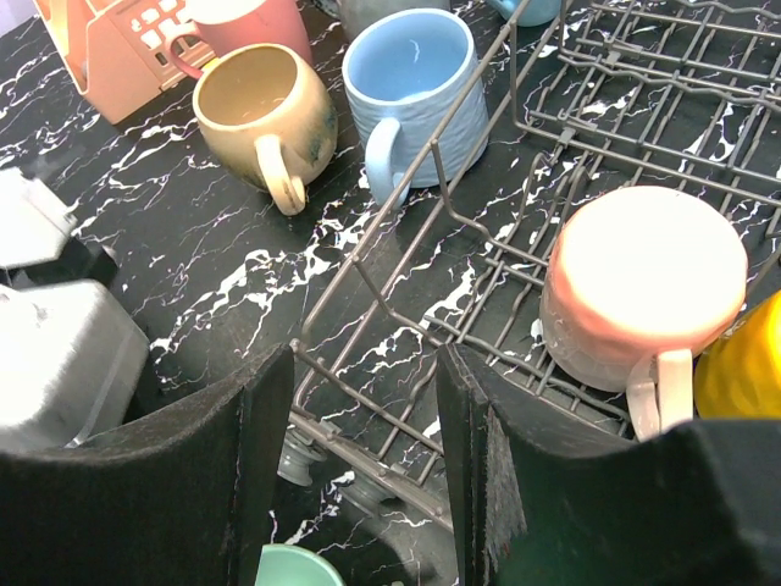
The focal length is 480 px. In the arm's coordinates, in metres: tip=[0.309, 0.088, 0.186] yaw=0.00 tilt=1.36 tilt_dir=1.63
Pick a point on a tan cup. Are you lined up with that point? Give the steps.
Tan cup: at (259, 78)
Going straight down, the gripper lands at: (434, 444)
Offset right in the image ≈ -0.116 m
Offset up in the image ≈ 0.272 m
Image right, in the arm's axes = (cos(yaw), sin(yaw)) = (cos(0.00), sin(0.00)) = (1.000, 0.000)
Image up, in the arm's axes = (-sin(yaw), cos(yaw)) = (0.000, 1.000)
Move = offset right × image right + offset up × image up = -0.116 × (1.000, 0.000) + 0.272 × (0.000, 1.000) = (-0.116, 0.272) m
New position = tip + move = (0.309, 0.088) + (-0.116, 0.272) = (0.193, 0.360) m
Length of the move = √((-0.116)² + 0.272²) = 0.296 m
Lined up (within 0.02 m)? 0.296 ≥ 0.02, so no
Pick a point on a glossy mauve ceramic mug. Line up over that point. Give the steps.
Glossy mauve ceramic mug: at (643, 287)
Going straight down, the gripper lands at: (434, 444)
Offset right in the image ≈ 0.106 m
Offset up in the image ≈ 0.044 m
Image right, in the arm's axes = (cos(yaw), sin(yaw)) = (cos(0.00), sin(0.00)) = (1.000, 0.000)
Image up, in the arm's axes = (-sin(yaw), cos(yaw)) = (0.000, 1.000)
Move = offset right × image right + offset up × image up = 0.106 × (1.000, 0.000) + 0.044 × (0.000, 1.000) = (0.106, 0.044) m
New position = tip + move = (0.309, 0.088) + (0.106, 0.044) = (0.415, 0.132) m
Length of the move = √(0.106² + 0.044²) = 0.115 m
Already lined up (within 0.02 m)? 0.115 ≥ 0.02, so no
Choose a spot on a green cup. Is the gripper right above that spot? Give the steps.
Green cup: at (286, 564)
Going straight down, the gripper lands at: (434, 444)
Offset right in the image ≈ -0.075 m
Offset up in the image ≈ -0.063 m
Image right, in the arm's axes = (cos(yaw), sin(yaw)) = (cos(0.00), sin(0.00)) = (1.000, 0.000)
Image up, in the arm's axes = (-sin(yaw), cos(yaw)) = (0.000, 1.000)
Move = offset right × image right + offset up × image up = -0.075 × (1.000, 0.000) + (-0.063) × (0.000, 1.000) = (-0.075, -0.063) m
New position = tip + move = (0.309, 0.088) + (-0.075, -0.063) = (0.234, 0.025) m
Length of the move = √((-0.075)² + (-0.063)²) = 0.098 m
Lined up (within 0.02 m)? 0.098 ≥ 0.02, so no
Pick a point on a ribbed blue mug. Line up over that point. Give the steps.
Ribbed blue mug: at (410, 64)
Going straight down, the gripper lands at: (434, 444)
Offset right in the image ≈ 0.003 m
Offset up in the image ≈ 0.270 m
Image right, in the arm's axes = (cos(yaw), sin(yaw)) = (cos(0.00), sin(0.00)) = (1.000, 0.000)
Image up, in the arm's axes = (-sin(yaw), cos(yaw)) = (0.000, 1.000)
Move = offset right × image right + offset up × image up = 0.003 × (1.000, 0.000) + 0.270 × (0.000, 1.000) = (0.003, 0.270) m
New position = tip + move = (0.309, 0.088) + (0.003, 0.270) = (0.312, 0.358) m
Length of the move = √(0.003² + 0.270²) = 0.270 m
Already lined up (within 0.02 m)? 0.270 ≥ 0.02, so no
